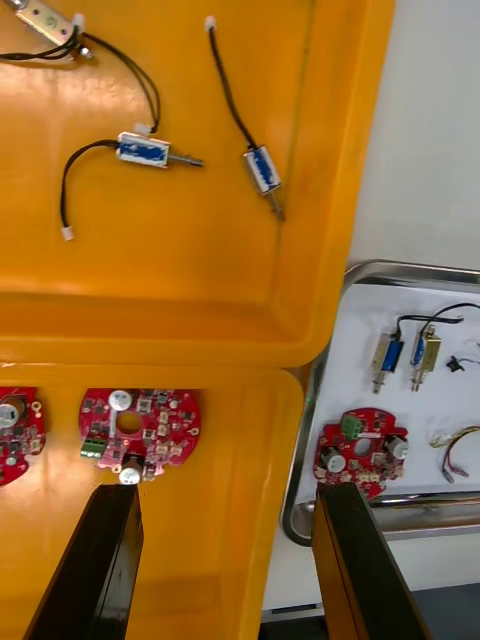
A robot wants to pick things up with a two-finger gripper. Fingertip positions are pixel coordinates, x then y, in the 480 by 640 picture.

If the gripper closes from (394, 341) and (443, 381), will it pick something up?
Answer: No

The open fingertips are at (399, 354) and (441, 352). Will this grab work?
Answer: Yes

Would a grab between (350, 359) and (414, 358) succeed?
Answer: No

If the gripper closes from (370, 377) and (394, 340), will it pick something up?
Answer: No

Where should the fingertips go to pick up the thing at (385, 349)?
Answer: [[363, 357], [400, 361]]

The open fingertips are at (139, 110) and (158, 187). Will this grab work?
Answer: Yes

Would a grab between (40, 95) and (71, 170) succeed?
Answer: No

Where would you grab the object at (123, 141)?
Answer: [[120, 115], [135, 186]]

